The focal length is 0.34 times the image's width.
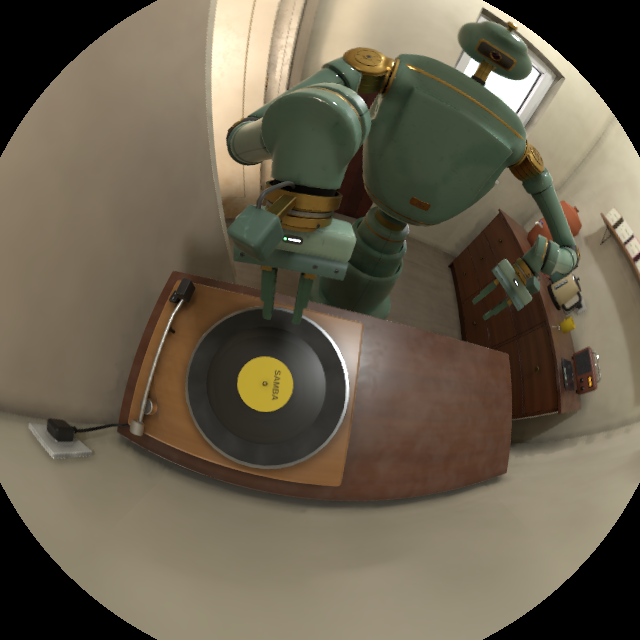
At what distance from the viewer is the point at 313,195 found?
0.145 meters

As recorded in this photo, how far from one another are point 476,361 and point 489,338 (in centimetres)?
97.7

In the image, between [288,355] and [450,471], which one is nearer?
[288,355]

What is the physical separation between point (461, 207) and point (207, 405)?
0.740 m

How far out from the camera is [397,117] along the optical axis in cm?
30.6

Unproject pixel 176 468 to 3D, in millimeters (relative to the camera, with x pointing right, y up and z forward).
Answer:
(-266, -275, 271)

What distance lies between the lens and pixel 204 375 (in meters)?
0.277

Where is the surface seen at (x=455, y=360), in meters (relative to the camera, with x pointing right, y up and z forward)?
(0.332, -0.099, 0.452)

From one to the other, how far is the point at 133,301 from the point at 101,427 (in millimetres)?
282

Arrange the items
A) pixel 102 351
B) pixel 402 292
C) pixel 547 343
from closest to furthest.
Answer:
pixel 102 351
pixel 547 343
pixel 402 292

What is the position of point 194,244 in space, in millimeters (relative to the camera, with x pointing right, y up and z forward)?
(-399, 240, 578)

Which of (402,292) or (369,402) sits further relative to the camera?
(402,292)

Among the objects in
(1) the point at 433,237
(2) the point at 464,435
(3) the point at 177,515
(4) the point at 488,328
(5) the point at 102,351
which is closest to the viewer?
(3) the point at 177,515

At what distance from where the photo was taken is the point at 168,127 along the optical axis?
24.6cm

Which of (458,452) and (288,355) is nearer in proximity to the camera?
(288,355)

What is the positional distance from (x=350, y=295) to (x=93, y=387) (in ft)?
3.027

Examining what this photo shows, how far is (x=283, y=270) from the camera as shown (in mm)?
1389

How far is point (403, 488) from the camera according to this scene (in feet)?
1.033

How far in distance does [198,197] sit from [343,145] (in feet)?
1.936

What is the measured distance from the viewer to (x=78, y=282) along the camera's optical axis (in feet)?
0.629

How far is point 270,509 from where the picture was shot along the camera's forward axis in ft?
0.787

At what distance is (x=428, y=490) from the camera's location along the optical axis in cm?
31.6

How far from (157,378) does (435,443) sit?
21.28 inches
